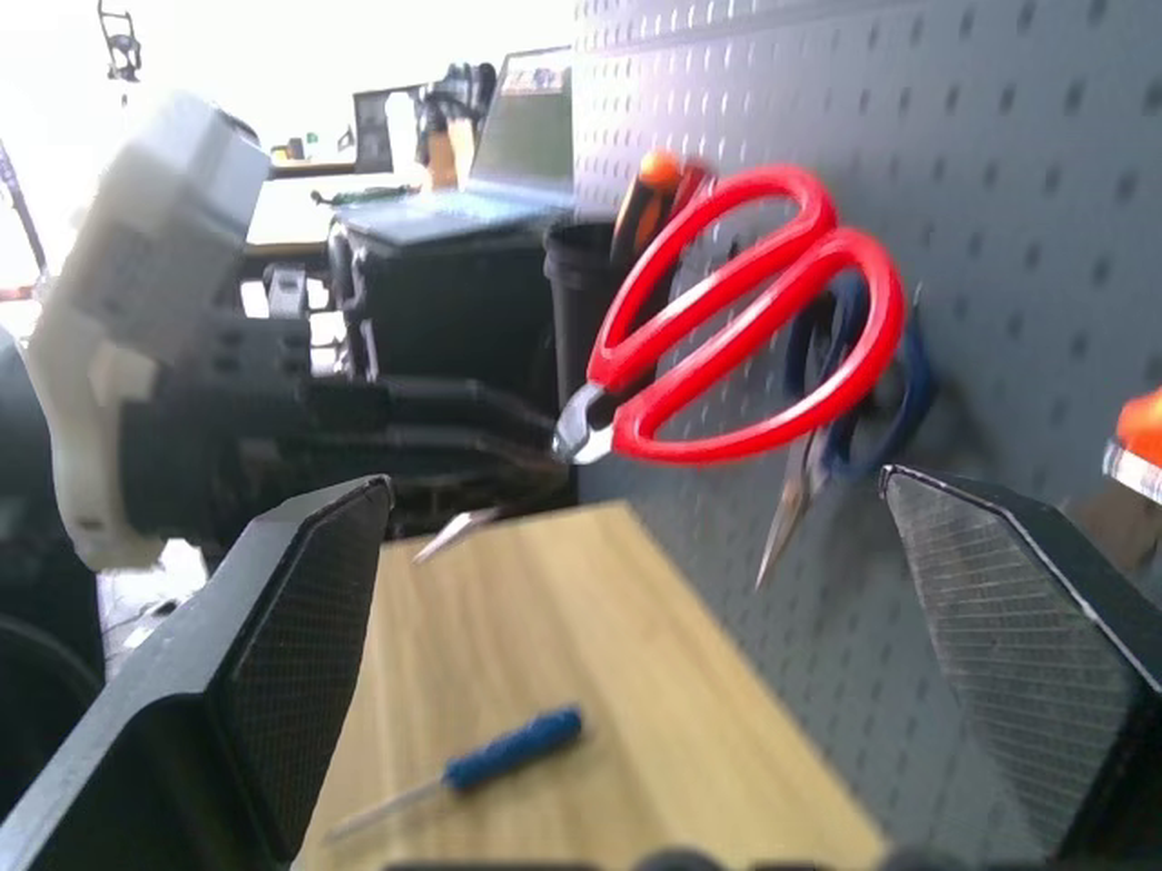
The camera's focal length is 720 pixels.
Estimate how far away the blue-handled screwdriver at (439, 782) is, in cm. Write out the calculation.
True size ≈ 14.5 cm
Edges: (327, 833), (580, 718)
Size in pixels = √((580 - 327)² + (833 - 718)²) = 278 px
Depth = focal length · true size / size in pixels = 720 · 14.5 / 278 = 37.6 cm
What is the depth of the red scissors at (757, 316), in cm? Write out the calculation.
True size ≈ 8.4 cm
Edges: (622, 453), (846, 228)
Size in pixels = √((846 - 622)² + (453 - 228)²) = 317 px
Depth = focal length · true size / size in pixels = 720 · 8.4 / 317 = 19.1 cm
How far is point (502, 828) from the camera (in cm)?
36.7
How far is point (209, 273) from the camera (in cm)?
13.9
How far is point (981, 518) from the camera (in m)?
0.08
